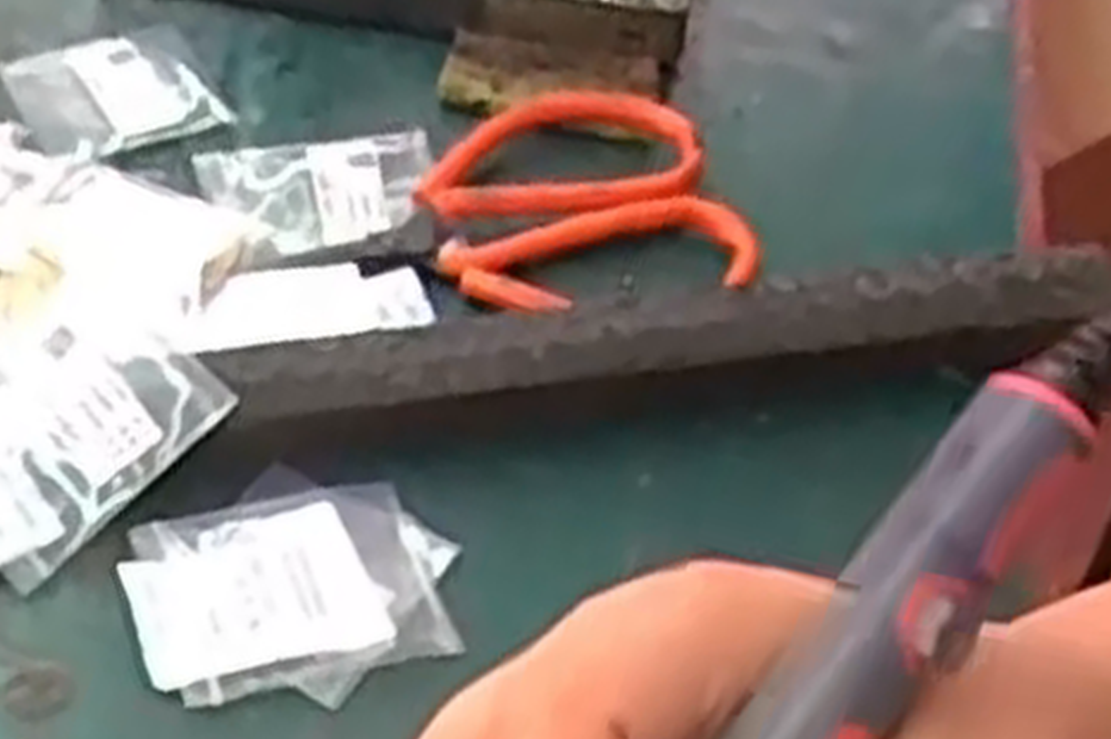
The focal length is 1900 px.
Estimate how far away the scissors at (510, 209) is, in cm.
46.2
